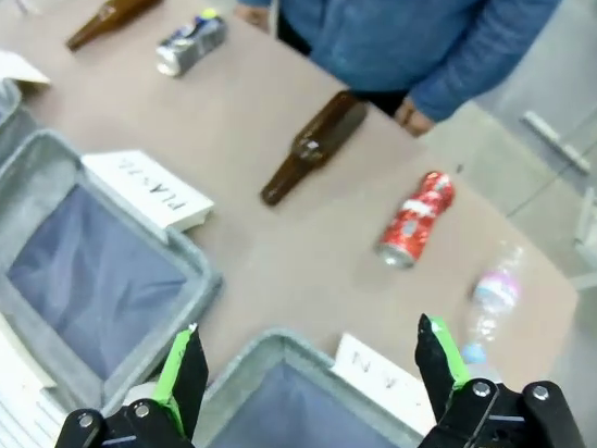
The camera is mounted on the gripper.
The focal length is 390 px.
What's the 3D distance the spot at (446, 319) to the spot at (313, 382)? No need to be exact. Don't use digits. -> Nineteen centimetres.
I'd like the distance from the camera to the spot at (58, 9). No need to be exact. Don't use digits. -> Fifty-six centimetres.
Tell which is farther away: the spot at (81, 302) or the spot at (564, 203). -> The spot at (564, 203).
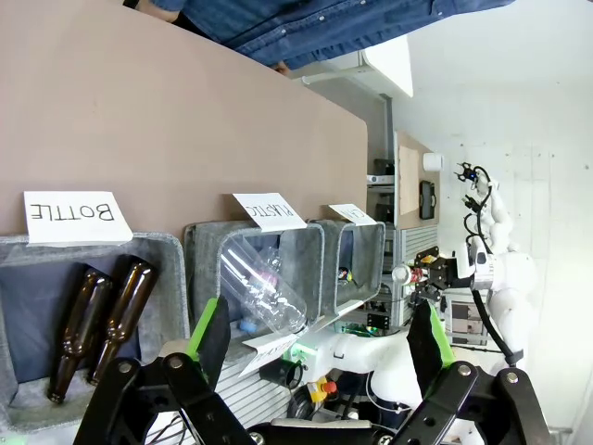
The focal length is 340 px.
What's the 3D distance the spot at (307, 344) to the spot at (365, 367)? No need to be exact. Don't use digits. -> Twenty centimetres.
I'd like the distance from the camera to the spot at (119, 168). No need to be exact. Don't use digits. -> Forty-four centimetres.
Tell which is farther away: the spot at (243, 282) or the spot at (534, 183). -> The spot at (534, 183).
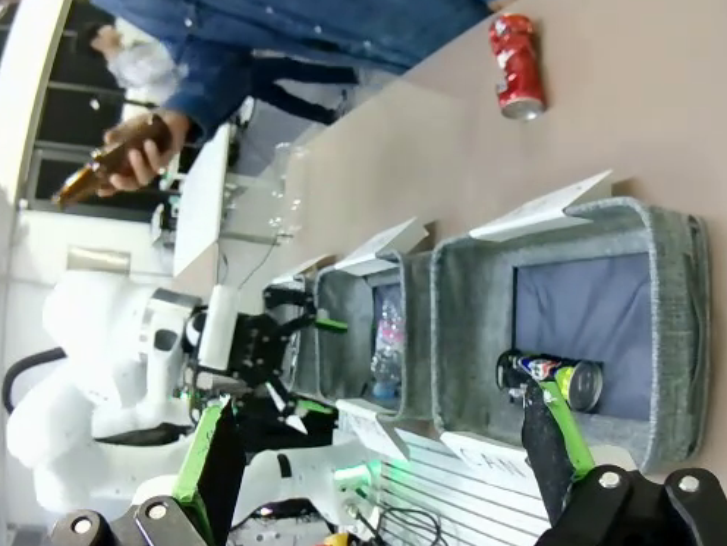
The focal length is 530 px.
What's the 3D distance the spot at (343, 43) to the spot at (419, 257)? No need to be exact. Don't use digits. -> Forty-four centimetres.
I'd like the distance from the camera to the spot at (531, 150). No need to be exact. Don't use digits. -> Sixty-one centimetres.
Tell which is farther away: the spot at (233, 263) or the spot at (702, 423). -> The spot at (233, 263).
